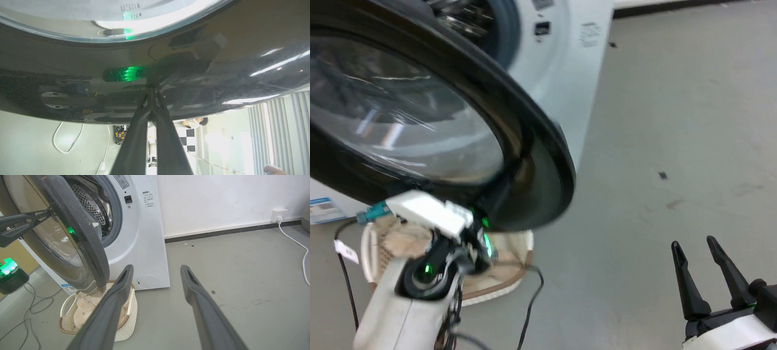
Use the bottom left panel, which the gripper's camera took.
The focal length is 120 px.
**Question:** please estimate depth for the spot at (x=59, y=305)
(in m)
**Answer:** About 0.721 m

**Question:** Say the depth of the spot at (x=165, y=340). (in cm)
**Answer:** About 47.0 cm

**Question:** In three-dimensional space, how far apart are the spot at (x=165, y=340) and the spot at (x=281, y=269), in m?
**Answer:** About 0.726 m

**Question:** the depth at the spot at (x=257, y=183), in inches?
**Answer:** About 29.8 in

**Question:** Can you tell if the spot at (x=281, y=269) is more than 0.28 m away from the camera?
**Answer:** Yes

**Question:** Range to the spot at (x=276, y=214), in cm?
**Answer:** About 83.9 cm

